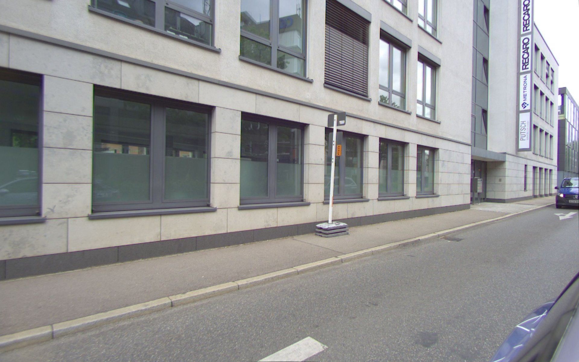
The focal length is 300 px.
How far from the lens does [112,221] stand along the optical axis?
191 inches

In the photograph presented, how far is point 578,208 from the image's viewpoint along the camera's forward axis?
665 inches

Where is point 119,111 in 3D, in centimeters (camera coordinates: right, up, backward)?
(-420, 160, -756)

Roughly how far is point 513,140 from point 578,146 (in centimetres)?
3646

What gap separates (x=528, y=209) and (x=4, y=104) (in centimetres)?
2103

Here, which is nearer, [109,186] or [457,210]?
[109,186]

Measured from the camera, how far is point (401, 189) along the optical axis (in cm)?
1155

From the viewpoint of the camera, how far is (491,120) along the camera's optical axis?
68.5ft

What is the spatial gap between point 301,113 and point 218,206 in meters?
3.13

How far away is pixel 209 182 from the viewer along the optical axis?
6.15 m

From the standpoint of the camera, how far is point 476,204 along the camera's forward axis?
55.5 ft

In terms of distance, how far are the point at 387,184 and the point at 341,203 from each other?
2894mm

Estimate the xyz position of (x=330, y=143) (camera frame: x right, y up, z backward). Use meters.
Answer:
(1.19, 0.87, -7.85)

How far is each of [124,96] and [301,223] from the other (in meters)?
4.72

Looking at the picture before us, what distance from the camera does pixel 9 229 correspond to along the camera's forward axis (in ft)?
13.3

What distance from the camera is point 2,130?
4.19 meters

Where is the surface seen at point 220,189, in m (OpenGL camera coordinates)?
(-1.33, -0.24, -6.13)

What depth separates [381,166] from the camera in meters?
10.4

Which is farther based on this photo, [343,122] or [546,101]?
[546,101]

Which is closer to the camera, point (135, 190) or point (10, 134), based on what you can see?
point (10, 134)

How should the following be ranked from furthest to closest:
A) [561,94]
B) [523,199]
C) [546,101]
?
1. [561,94]
2. [546,101]
3. [523,199]

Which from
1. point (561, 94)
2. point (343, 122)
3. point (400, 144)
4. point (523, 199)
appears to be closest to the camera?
point (343, 122)

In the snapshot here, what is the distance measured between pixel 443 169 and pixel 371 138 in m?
5.66
